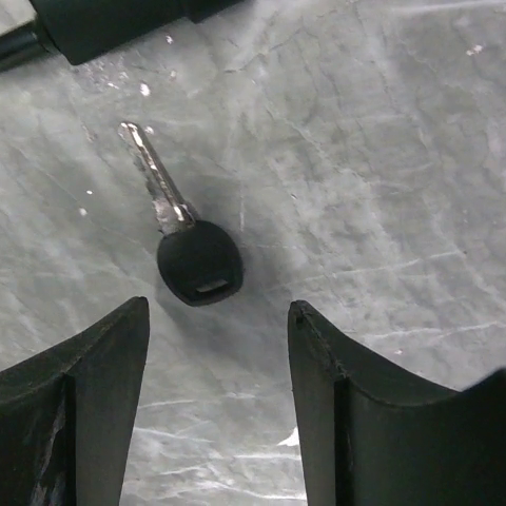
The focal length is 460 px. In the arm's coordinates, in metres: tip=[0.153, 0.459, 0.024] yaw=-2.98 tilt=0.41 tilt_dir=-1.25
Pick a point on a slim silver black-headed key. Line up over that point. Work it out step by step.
Slim silver black-headed key: at (198, 253)
Spot straight below the gripper: (219, 301)
Error right in the picture ≈ -0.006 m
Error up in the picture ≈ 0.018 m
Picture right, in the arm's axes = (cos(yaw), sin(yaw)) = (cos(-2.98), sin(-2.98)) = (-0.987, -0.161)
Picture up, in the arm's axes = (-sin(yaw), cos(yaw)) = (0.161, -0.987)
Move = error right × picture right + error up × picture up = -0.006 × (-0.987, -0.161) + 0.018 × (0.161, -0.987) = (0.009, -0.017) m
Target = tip + move = (0.153, 0.459) + (0.009, -0.017) = (0.162, 0.442) m
Length of the move = √(0.009² + (-0.017)²) = 0.019 m
Lined up before the move (within 0.02 m)? 0.019 < 0.02, so yes
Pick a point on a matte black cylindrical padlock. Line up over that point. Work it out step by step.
Matte black cylindrical padlock: at (77, 28)
Spot straight below the gripper: (219, 301)
Error right in the picture ≈ -0.028 m
Error up in the picture ≈ 0.083 m
Picture right, in the arm's axes = (cos(yaw), sin(yaw)) = (cos(-2.98), sin(-2.98)) = (-0.987, -0.161)
Picture up, in the arm's axes = (-sin(yaw), cos(yaw)) = (0.161, -0.987)
Move = error right × picture right + error up × picture up = -0.028 × (-0.987, -0.161) + 0.083 × (0.161, -0.987) = (0.041, -0.077) m
Target = tip + move = (0.153, 0.459) + (0.041, -0.077) = (0.194, 0.382) m
Length of the move = √(0.041² + (-0.077)²) = 0.087 m
Lined up before the move (within 0.02 m)? 0.087 ≥ 0.02, so no
